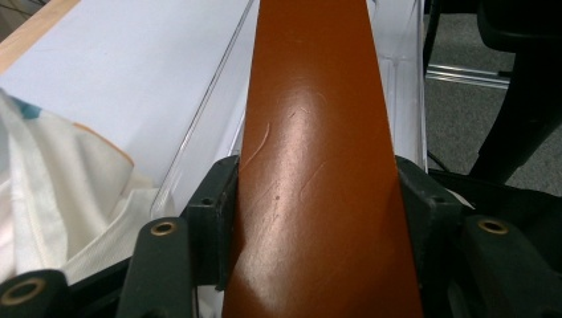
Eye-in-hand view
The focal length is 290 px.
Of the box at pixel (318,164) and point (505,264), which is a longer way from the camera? box at pixel (318,164)
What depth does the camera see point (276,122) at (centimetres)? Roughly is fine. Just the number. 10
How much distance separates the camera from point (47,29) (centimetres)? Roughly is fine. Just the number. 43
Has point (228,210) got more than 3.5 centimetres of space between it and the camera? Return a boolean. true
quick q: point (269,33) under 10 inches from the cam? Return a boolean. true
